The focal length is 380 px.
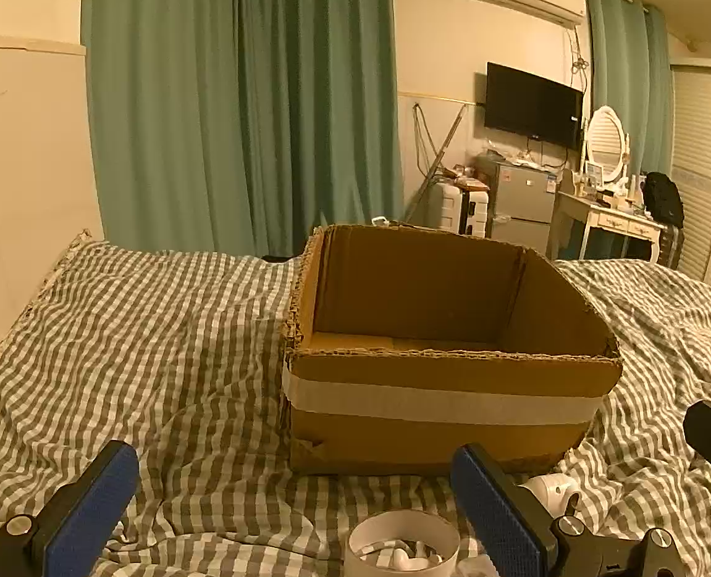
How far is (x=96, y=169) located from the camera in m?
0.803

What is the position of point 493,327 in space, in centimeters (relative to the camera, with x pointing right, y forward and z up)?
(18.9, 49.0, -4.8)

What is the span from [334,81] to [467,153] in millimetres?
932

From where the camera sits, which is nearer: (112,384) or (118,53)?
(112,384)

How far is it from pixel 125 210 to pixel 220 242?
77.1 centimetres

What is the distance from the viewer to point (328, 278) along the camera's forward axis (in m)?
0.455

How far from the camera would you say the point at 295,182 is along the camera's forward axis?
2349mm

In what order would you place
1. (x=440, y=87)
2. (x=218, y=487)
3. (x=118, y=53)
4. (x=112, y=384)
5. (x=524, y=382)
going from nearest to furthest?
(x=524, y=382) < (x=218, y=487) < (x=112, y=384) < (x=118, y=53) < (x=440, y=87)

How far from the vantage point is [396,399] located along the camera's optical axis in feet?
0.809

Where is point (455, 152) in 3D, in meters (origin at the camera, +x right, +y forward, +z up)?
(0.661, 2.288, 0.880)

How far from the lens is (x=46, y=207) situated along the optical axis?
0.535 m

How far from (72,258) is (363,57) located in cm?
206.6

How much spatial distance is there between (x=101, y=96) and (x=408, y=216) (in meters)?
1.940

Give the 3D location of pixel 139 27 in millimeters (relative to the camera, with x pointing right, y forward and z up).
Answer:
(-625, 857, 872)

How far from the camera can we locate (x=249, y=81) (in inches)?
80.27

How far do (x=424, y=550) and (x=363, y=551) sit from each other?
0.161 ft

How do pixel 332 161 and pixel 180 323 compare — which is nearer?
pixel 180 323

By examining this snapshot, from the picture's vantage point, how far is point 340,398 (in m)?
0.244

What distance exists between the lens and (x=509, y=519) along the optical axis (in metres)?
0.070

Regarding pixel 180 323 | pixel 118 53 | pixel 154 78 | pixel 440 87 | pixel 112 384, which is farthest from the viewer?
pixel 440 87

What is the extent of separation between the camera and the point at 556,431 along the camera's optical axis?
0.914 feet

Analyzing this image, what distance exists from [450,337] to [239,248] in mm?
1773

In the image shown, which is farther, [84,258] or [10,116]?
[84,258]
